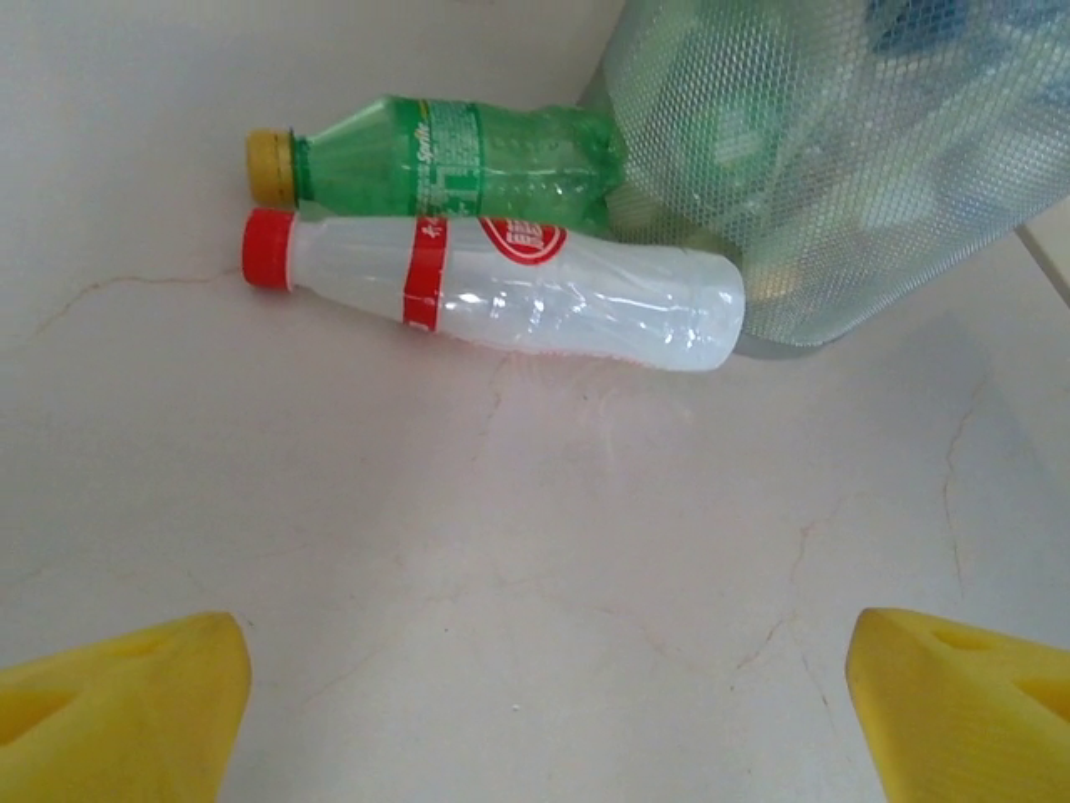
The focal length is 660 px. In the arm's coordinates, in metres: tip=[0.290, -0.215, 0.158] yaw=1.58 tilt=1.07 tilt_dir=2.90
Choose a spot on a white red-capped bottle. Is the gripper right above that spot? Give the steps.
White red-capped bottle: at (535, 301)
Spot straight below the gripper: (360, 738)
Gap right in the picture ≈ 0.038 m
Gap up in the picture ≈ 0.152 m
Picture right, in the arm's axes = (cos(yaw), sin(yaw)) = (cos(1.58), sin(1.58)) = (-0.009, 1.000)
Picture up, in the arm's axes = (-sin(yaw), cos(yaw)) = (-1.000, -0.009)
Move = gap right × picture right + gap up × picture up = 0.038 × (-0.009, 1.000) + 0.152 × (-1.000, -0.009) = (-0.152, 0.037) m
New position = tip + move = (0.290, -0.215) + (-0.152, 0.037) = (0.138, -0.178) m
Distance to move = √((-0.152)² + 0.037²) = 0.156 m
Lined up (within 0.02 m)? 0.156 ≥ 0.02, so no
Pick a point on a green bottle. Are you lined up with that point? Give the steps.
Green bottle: at (468, 154)
Spot straight below the gripper: (360, 738)
Gap right in the picture ≈ 0.004 m
Gap up in the picture ≈ 0.208 m
Picture right, in the arm's axes = (cos(yaw), sin(yaw)) = (cos(1.58), sin(1.58)) = (-0.009, 1.000)
Picture up, in the arm's axes = (-sin(yaw), cos(yaw)) = (-1.000, -0.009)
Move = gap right × picture right + gap up × picture up = 0.004 × (-0.009, 1.000) + 0.208 × (-1.000, -0.009) = (-0.208, 0.002) m
New position = tip + move = (0.290, -0.215) + (-0.208, 0.002) = (0.082, -0.213) m
Distance to move = √((-0.208)² + 0.002²) = 0.208 m
Lined up (within 0.02 m)? 0.208 ≥ 0.02, so no
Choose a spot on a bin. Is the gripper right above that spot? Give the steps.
Bin: at (838, 168)
Spot straight below the gripper: (360, 738)
Gap right in the picture ≈ 0.137 m
Gap up in the picture ≈ 0.195 m
Picture right, in the arm's axes = (cos(yaw), sin(yaw)) = (cos(1.58), sin(1.58)) = (-0.009, 1.000)
Picture up, in the arm's axes = (-sin(yaw), cos(yaw)) = (-1.000, -0.009)
Move = gap right × picture right + gap up × picture up = 0.137 × (-0.009, 1.000) + 0.195 × (-1.000, -0.009) = (-0.196, 0.135) m
New position = tip + move = (0.290, -0.215) + (-0.196, 0.135) = (0.094, -0.080) m
Distance to move = √((-0.196)² + 0.135²) = 0.238 m
Lined up (within 0.02 m)? 0.238 ≥ 0.02, so no
